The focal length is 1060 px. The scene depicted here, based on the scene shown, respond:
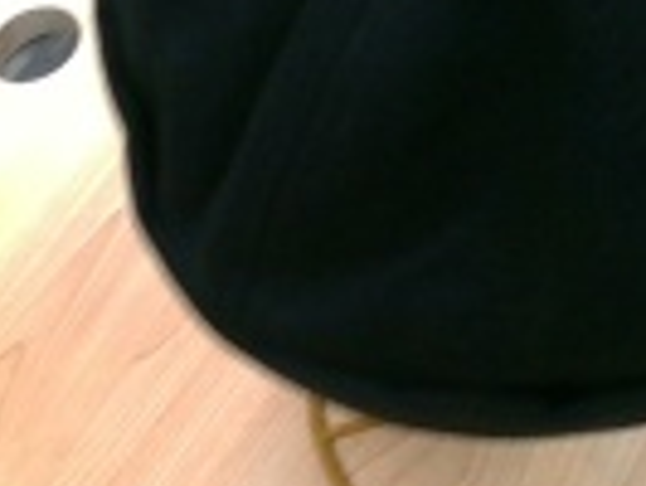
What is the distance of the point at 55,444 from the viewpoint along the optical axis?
1.283 ft

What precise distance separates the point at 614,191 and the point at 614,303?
0.020m

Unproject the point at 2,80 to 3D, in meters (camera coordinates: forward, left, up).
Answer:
(0.507, 0.154, 0.077)

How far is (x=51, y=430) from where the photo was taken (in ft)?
1.296

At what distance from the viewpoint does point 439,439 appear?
36.5cm

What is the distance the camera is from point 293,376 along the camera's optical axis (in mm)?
211

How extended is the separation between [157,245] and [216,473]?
17.4cm

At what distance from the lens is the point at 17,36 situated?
0.524 m

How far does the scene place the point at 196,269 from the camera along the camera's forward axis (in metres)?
0.210

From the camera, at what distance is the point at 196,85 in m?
0.200

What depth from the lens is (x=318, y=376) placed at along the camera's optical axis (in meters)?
0.209

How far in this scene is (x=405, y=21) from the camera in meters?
0.178

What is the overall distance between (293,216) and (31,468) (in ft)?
0.779

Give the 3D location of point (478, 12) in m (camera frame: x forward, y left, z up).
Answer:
(0.176, -0.024, 0.036)

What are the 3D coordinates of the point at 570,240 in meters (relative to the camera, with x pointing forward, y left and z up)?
(0.185, -0.042, 0.000)

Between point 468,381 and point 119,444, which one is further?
point 119,444

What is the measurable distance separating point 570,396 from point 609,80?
5.9 cm

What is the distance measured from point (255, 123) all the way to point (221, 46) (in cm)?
1.6

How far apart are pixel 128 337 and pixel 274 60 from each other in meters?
0.241
